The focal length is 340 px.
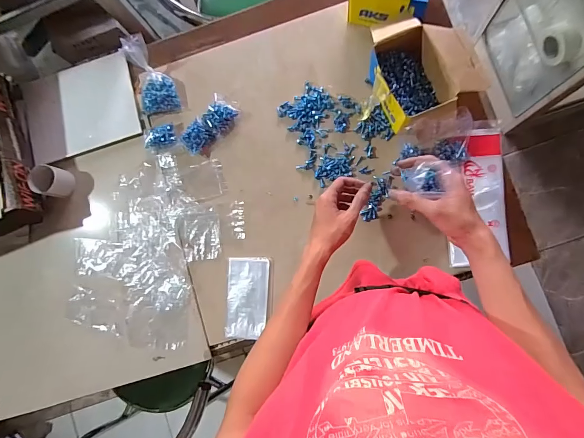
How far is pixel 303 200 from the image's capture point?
0.687 m

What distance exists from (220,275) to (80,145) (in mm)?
421

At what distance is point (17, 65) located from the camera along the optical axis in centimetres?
92.5

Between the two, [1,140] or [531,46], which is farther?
[531,46]

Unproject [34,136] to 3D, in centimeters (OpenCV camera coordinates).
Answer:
(-57.6, -18.4, 79.7)

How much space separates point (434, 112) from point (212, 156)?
43.8cm

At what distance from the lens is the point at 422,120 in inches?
22.65

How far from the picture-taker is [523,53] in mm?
1092

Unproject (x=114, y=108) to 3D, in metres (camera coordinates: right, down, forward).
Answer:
(-0.385, -0.240, 0.767)

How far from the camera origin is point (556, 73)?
98.0cm

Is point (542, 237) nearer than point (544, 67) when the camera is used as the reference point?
No

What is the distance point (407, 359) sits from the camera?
0.306 m

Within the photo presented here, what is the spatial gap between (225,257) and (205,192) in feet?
0.460

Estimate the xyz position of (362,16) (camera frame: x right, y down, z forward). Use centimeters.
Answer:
(13.8, -39.7, 66.2)

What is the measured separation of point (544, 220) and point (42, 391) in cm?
172.2

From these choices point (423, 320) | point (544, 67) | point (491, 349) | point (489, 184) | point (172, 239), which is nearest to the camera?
point (491, 349)

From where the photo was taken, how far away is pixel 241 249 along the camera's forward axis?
697mm

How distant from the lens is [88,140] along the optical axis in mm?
766

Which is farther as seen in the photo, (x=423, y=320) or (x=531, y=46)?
(x=531, y=46)

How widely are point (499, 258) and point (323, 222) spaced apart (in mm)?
235

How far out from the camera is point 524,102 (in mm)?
1132

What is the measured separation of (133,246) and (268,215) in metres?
0.286

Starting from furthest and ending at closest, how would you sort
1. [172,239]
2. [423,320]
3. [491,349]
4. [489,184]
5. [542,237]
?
[542,237] > [172,239] > [489,184] > [423,320] > [491,349]
